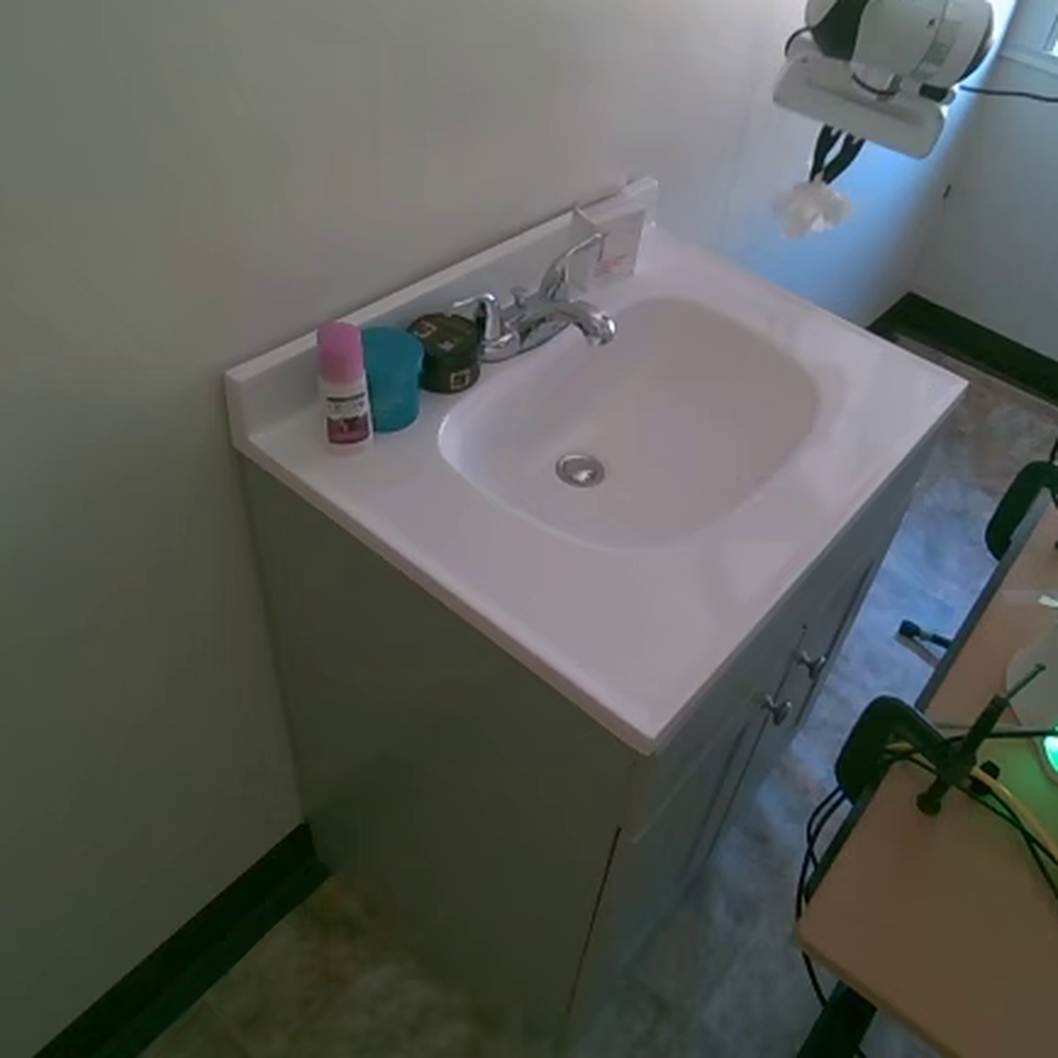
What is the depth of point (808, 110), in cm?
109.2
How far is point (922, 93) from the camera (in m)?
1.032
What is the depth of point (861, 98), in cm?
107.0
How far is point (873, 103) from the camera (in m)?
1.071
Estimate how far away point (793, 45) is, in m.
1.052
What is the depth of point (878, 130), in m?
1.092
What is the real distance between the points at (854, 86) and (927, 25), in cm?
17.4
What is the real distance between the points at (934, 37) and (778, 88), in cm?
22.6
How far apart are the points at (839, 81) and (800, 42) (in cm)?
6.0
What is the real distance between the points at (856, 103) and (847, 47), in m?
0.191
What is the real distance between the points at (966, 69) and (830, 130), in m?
0.222
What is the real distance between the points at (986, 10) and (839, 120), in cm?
22.7
